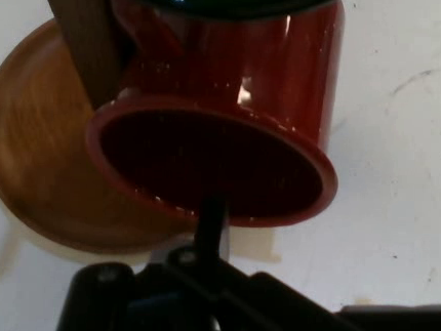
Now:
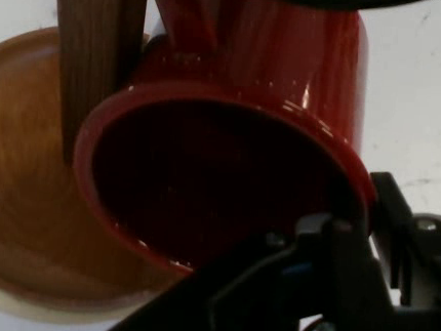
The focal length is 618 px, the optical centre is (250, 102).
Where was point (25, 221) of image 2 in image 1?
[85, 188]
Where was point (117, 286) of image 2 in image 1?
[173, 224]
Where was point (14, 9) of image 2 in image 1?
[26, 0]
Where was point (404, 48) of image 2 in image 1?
out of view
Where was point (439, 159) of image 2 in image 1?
[436, 49]
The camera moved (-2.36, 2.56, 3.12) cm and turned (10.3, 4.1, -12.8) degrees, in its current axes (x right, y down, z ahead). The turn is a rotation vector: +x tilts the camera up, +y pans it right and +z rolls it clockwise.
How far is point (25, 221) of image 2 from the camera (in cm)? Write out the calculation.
Match in image 1: (85, 188)
Lens distortion: small
Corrected for the turn = (85, 188) rotated by (-10.3, -4.1, 12.8) degrees = (1, 261)
Disparity in y = 261 - 221 = 40 px
Pixels from centre = 261 - 102 = 159 px
Depth = (focal length * move down - pixels from centre * move ahead) / disparity = (618 * 2.56 - 159 * 3.12) / 40 = (1582.08 - 496.08) / 40 = 1086 / 40 = 27.1 cm
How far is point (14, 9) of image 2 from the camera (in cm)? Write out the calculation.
Match in image 1: (26, 0)
Lens distortion: small
Corrected for the turn = (26, 0) rotated by (-10.3, -4.1, 12.8) degrees = (-4, 58)
Disparity in y = 58 - 9 = 49 px
Pixels from centre = 58 - 102 = -44 px
Depth = (focal length * move down - pixels from centre * move ahead) / disparity = (618 * 2.56 - (-44) * 3.12) / 49 = (1582.08 - (-137.28)) / 49 = 1719.36 / 49 = 35.1 cm
